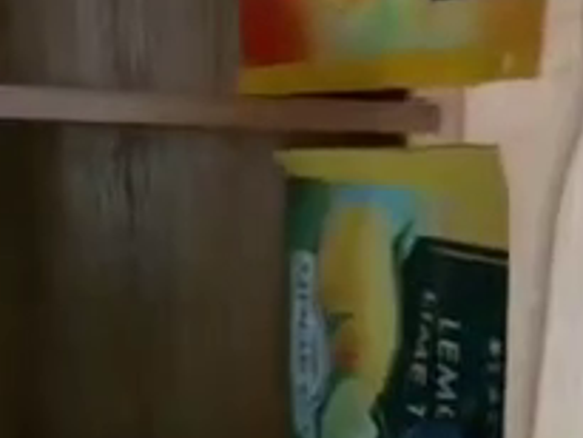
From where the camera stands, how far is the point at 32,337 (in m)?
0.174

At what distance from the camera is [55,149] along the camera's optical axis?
172mm

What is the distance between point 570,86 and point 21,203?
0.103 m

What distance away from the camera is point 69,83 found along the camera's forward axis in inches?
6.74

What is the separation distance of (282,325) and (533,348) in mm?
51

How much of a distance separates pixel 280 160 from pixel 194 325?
3.4cm

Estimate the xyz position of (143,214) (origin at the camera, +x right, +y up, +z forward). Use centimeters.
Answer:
(-2.5, 0.0, 17.4)

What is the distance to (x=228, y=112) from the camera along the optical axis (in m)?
0.172

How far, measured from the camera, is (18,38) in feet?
0.559

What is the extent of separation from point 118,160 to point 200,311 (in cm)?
3.0

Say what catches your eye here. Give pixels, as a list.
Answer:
- yellow sachet (391, 359)

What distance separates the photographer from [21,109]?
170mm

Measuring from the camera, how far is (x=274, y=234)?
17.5cm

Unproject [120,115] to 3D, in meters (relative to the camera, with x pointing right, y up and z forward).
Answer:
(-0.028, 0.017, 0.171)

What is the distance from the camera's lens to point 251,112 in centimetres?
17.2
